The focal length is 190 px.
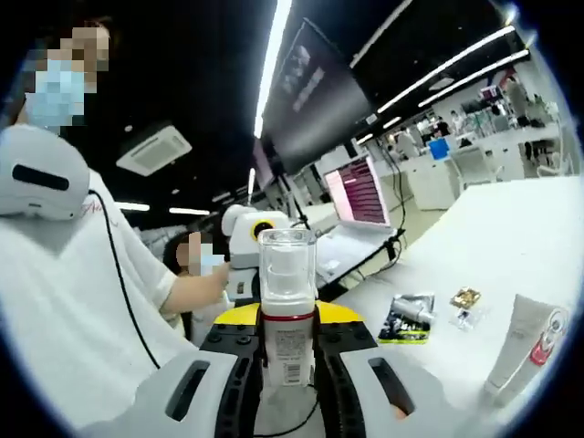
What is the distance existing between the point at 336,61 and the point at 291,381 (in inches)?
21.58

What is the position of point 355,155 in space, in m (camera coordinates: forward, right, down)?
(0.616, 0.231, -0.224)

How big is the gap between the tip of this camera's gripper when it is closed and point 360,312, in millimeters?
424

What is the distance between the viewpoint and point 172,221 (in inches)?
194.21

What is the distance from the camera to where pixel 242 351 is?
6.2cm

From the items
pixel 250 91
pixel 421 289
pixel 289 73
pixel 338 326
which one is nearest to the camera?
pixel 338 326

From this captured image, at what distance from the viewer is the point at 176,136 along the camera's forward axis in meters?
2.08

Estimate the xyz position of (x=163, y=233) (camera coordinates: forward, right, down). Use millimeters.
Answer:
(4848, -3692, 387)

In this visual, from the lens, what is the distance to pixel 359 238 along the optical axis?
2.025 feet

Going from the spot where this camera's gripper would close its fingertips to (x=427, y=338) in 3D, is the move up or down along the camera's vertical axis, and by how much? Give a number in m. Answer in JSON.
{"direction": "down", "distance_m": 0.182}

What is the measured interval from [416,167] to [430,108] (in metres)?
3.52

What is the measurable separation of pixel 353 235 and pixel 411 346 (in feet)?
1.46

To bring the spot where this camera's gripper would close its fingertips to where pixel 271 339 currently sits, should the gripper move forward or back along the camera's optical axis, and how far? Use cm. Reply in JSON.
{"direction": "back", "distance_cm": 3.6}

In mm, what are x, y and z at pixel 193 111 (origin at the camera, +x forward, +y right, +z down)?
(2020, -1243, -1419)

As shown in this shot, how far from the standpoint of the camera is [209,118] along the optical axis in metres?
2.33

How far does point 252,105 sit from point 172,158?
1.49 meters

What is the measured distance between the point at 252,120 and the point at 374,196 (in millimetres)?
3005

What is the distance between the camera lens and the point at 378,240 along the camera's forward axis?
1.755 ft

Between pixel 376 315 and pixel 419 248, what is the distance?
1.095 ft

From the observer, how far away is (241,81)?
6.219 ft

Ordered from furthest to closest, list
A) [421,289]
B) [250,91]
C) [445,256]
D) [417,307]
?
[250,91] → [445,256] → [421,289] → [417,307]

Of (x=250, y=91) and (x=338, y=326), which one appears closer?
(x=338, y=326)

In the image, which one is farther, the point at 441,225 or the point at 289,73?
the point at 441,225

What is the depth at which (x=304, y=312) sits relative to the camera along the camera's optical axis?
0.298 ft

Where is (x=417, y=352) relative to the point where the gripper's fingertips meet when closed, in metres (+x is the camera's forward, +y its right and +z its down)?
(0.113, 0.235, 0.198)

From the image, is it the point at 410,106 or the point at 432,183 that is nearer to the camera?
the point at 432,183

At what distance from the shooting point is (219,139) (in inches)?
119.32
